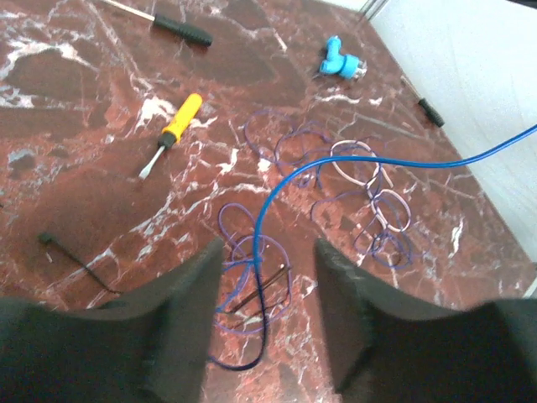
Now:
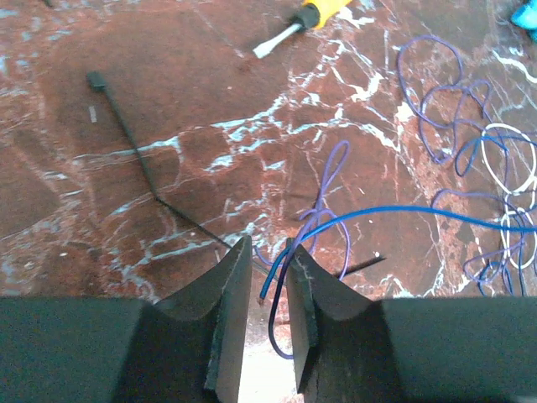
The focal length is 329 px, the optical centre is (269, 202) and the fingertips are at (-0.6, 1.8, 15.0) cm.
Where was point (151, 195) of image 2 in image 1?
[105, 290]
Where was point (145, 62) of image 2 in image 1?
[71, 212]
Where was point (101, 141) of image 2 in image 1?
[60, 271]
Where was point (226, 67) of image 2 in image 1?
[126, 191]
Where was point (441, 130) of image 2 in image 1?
[297, 164]
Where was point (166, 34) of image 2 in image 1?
[78, 189]
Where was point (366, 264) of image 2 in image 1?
[276, 275]
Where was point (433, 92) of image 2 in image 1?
[281, 142]
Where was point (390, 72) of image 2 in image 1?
[243, 144]
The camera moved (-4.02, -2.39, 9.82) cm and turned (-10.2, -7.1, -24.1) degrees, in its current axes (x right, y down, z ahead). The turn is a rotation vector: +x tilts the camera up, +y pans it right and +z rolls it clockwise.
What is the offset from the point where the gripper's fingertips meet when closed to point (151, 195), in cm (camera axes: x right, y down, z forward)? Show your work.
Same point in image 1: (105, 290)
Lens distortion: small
With the camera's turn undone = (105, 290) rotated by (10.2, 7.1, 24.1) degrees = (146, 167)
Shift in y = 167 - 195 = -28 px
Pixels from centre = 167 - 202 = -35 px
Depth = (focal length · move down - pixels from centre · move ahead) / shift = (329 · (-2.39) - (-35) · 9.82) / (-28) = (-786.31 - (-343.7)) / (-28) = -442.61 / (-28) = 15.8 cm
Right of the camera = (x - centre x) · depth / focal length = (151 - 269) · 15.8 / 329 = -5.7 cm
Down from the camera = (y - centre y) · depth / focal length = (195 - 202) · 15.8 / 329 = -0.3 cm
Offset = (right, down, depth) - fingertips = (-5.7, -0.3, 15.8) - (-0.6, 1.8, 15.0) = (-5.1, -2.1, 0.8) cm
Between the fingers? no
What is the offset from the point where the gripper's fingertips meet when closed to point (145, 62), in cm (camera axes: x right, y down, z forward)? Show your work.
Same point in image 1: (71, 212)
Lens distortion: small
With the camera's turn undone = (71, 212) rotated by (10.2, 7.1, 24.1) degrees = (141, 84)
Shift in y = 84 - 62 = 22 px
Pixels from centre = 84 - 202 = -118 px
Depth = (focal length · move down - pixels from centre · move ahead) / shift = (329 · (-2.39) - (-118) · 9.82) / 22 = (-786.31 - (-1158.76)) / 22 = 372.45 / 22 = 16.9 cm
Right of the camera = (x - centre x) · depth / focal length = (145 - 269) · 16.9 / 329 = -6.4 cm
Down from the camera = (y - centre y) · depth / focal length = (62 - 202) · 16.9 / 329 = -7.2 cm
Offset = (right, down, depth) - fingertips = (-6.4, -7.2, 16.9) - (-0.6, 1.8, 15.0) = (-5.8, -9.0, 1.9) cm
Between the fingers? no
